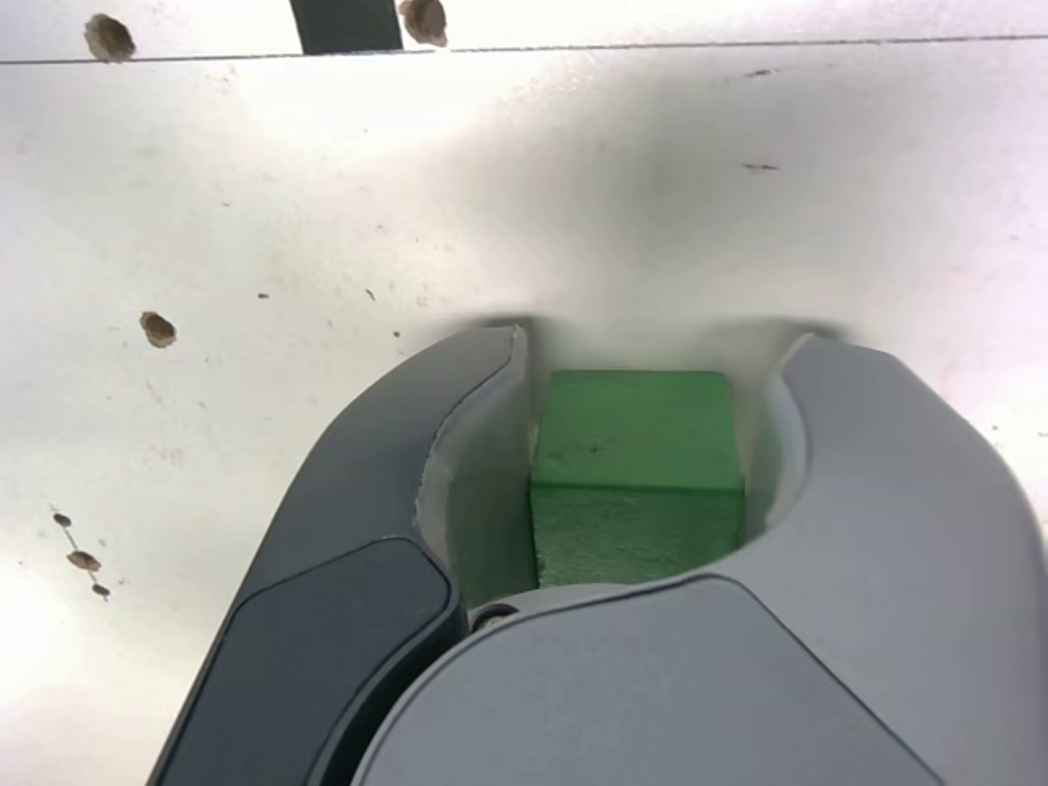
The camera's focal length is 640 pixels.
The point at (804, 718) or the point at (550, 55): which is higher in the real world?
point at (804, 718)
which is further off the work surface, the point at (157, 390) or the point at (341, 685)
point at (341, 685)
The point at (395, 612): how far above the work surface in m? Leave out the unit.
0.089
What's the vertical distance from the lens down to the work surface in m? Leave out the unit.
0.130
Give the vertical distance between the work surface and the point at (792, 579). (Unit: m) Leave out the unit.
0.085
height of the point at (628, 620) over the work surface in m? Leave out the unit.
0.091
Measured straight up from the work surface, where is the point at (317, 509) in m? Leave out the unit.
0.075
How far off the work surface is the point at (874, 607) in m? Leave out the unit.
0.088
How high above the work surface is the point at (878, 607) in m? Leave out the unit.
0.088
